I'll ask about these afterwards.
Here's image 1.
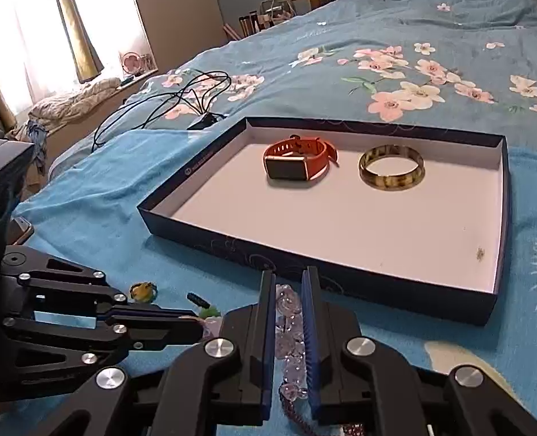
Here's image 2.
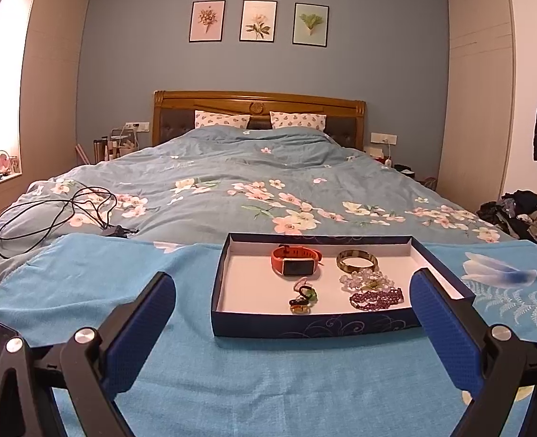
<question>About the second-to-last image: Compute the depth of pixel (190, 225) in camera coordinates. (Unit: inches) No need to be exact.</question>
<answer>11 in</answer>
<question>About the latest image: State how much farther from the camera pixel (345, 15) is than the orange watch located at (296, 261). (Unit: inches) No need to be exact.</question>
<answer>64 in</answer>
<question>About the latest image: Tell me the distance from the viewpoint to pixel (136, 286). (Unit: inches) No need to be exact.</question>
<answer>13 in</answer>
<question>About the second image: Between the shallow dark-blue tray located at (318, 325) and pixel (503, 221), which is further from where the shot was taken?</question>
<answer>pixel (503, 221)</answer>
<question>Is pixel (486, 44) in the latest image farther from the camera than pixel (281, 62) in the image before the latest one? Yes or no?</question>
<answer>yes</answer>
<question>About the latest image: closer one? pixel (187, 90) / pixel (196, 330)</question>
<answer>pixel (196, 330)</answer>
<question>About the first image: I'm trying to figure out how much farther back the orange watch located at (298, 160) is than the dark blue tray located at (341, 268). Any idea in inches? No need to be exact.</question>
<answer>5 in</answer>
